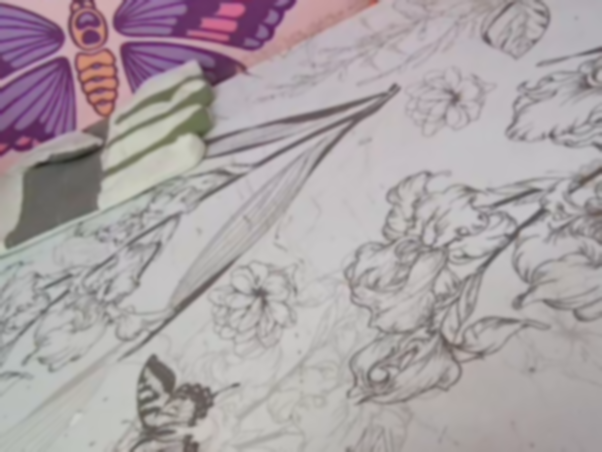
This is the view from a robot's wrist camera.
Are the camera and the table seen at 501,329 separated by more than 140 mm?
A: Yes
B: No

A

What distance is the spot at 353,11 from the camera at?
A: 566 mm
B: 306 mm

A

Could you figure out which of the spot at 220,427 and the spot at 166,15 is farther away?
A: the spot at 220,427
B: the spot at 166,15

B

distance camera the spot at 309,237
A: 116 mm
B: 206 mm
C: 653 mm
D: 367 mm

D

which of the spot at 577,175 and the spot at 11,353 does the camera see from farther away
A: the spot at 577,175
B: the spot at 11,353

B

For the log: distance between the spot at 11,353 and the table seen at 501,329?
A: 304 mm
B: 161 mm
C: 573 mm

A

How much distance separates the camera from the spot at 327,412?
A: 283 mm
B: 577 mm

A

